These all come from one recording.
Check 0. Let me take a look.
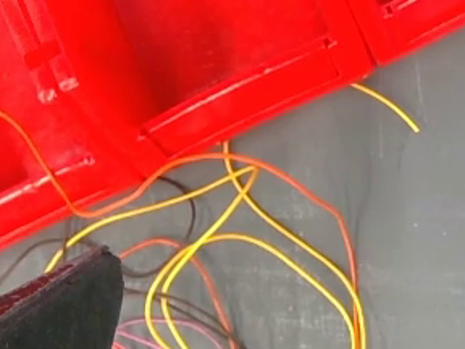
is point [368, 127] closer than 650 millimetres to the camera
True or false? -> true
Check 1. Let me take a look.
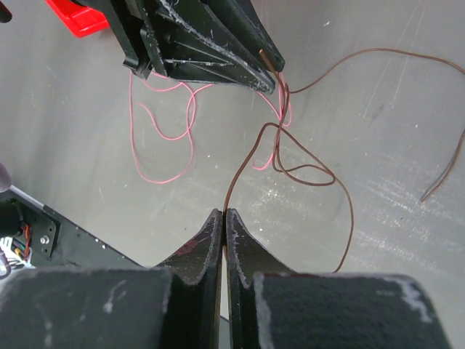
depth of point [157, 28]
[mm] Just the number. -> 165
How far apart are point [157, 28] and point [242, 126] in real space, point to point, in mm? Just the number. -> 189
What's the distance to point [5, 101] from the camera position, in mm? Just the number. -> 501
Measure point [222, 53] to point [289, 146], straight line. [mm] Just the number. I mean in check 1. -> 172
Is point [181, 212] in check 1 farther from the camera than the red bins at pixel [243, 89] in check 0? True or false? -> true
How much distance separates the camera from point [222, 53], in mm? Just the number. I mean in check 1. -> 175
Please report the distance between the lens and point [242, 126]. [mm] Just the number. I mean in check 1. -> 344
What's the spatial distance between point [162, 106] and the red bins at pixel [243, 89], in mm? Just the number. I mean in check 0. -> 68
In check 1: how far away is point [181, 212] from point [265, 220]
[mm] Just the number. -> 118
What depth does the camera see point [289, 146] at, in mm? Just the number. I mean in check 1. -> 325
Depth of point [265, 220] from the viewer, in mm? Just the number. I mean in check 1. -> 342
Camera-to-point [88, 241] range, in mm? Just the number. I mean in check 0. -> 354
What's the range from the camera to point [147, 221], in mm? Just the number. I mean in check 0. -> 345
